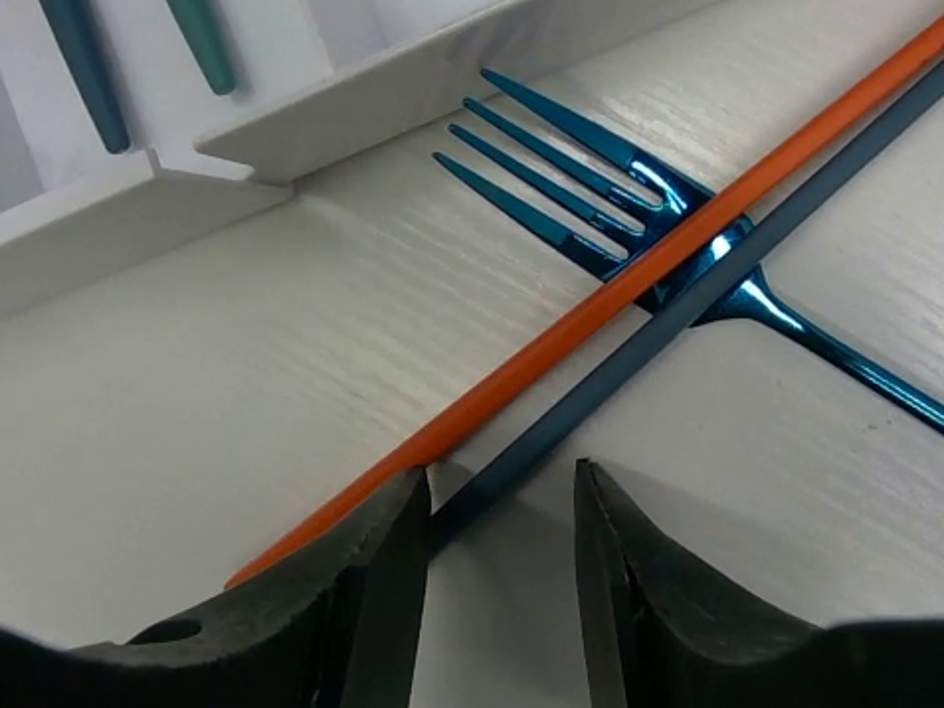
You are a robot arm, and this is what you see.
The blue fork lies at roughly 14 centimeters from the camera.
Measured sideways from the fingers, the position of the blue fork is 4 centimeters to the right.
